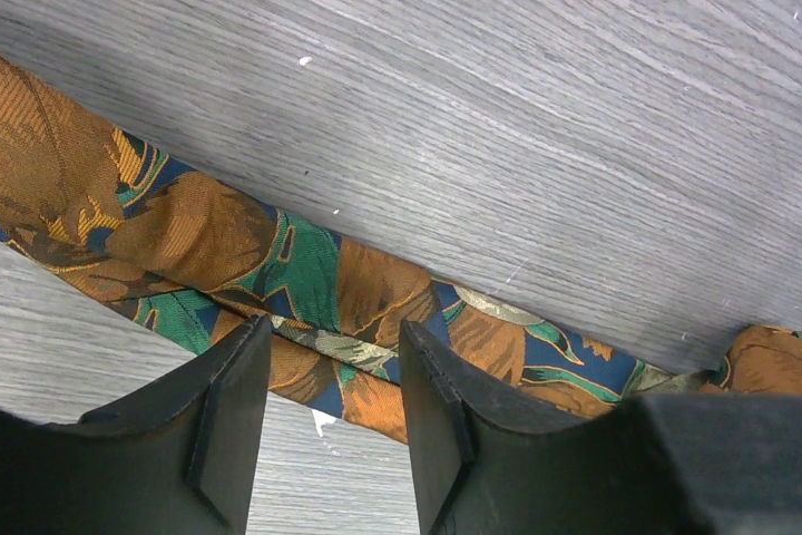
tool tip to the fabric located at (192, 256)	1.9 inches
